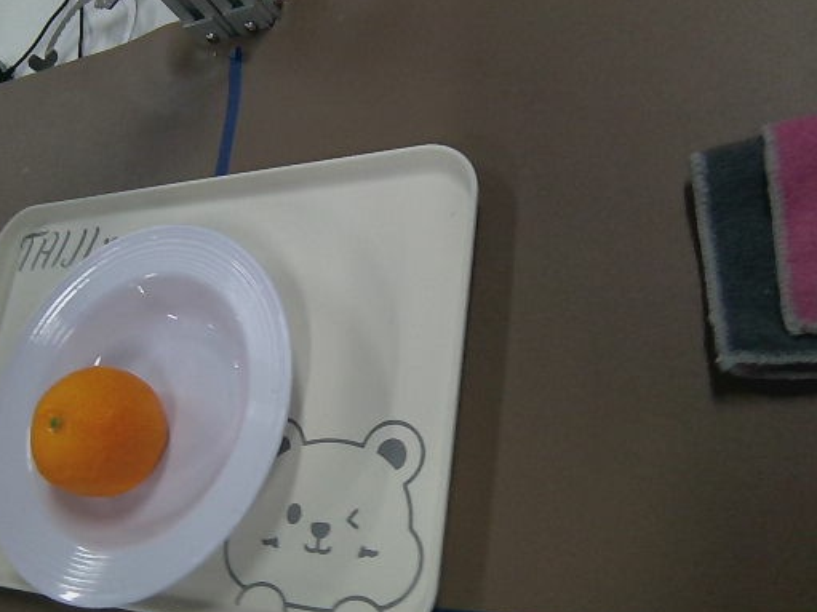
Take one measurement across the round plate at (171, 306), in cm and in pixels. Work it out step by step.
Real size ≈ 23.1 cm
Edges: (58, 600), (218, 234)
Size in pixels = √((218 - 58)² + (600 - 234)²) = 399 px
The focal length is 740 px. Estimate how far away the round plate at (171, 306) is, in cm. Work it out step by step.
Depth = focal length · real size / size in pixels = 740 · 23.1 / 399 = 42.8 cm
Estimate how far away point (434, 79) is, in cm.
43.6
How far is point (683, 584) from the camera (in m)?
0.304
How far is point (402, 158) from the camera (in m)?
0.412
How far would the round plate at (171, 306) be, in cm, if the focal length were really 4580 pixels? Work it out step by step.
Depth = focal length · real size / size in pixels = 4580 · 23.1 / 399 = 265.2 cm
